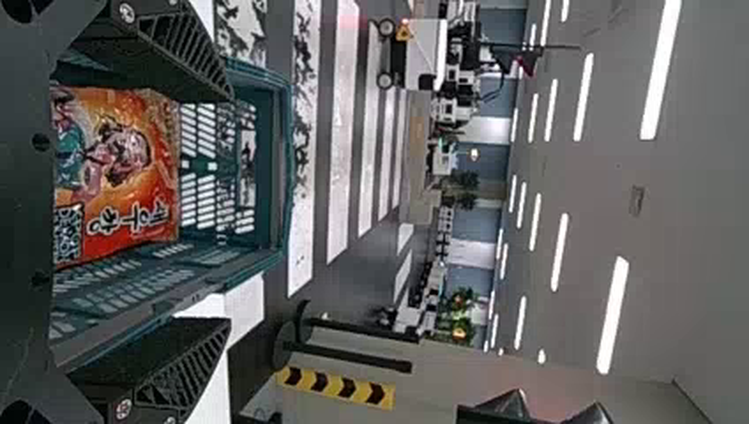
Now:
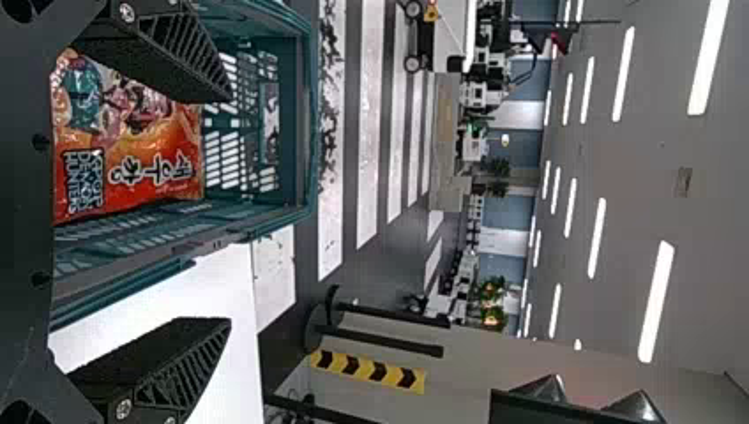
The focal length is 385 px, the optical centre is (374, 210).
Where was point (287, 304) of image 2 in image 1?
[256, 321]
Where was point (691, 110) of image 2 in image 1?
[643, 135]
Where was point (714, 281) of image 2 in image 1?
[664, 296]
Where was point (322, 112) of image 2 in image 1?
[295, 127]
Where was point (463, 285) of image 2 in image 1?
[432, 297]
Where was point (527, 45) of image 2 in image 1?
[495, 64]
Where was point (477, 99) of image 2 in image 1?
[448, 115]
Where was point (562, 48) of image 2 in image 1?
[528, 70]
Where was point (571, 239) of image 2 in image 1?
[536, 252]
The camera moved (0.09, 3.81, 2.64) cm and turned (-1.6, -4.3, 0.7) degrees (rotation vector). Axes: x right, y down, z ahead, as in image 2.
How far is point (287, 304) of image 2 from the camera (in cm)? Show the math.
Same point in image 1: (256, 321)
Lens distortion: small
With the camera's turn undone = (256, 321) rotated by (1.6, 4.3, -0.7) degrees = (289, 309)
Disparity in y = 309 - 304 = 5 px, too small to triangulate
Estimated depth: about 224.1 cm
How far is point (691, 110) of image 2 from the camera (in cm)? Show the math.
Same point in image 1: (643, 135)
Lens distortion: small
With the camera's turn undone = (643, 135) rotated by (1.6, 4.3, -0.7) degrees = (689, 115)
Disparity in y = 115 - 110 = 5 px, too small to triangulate
Estimated depth: about 331.6 cm
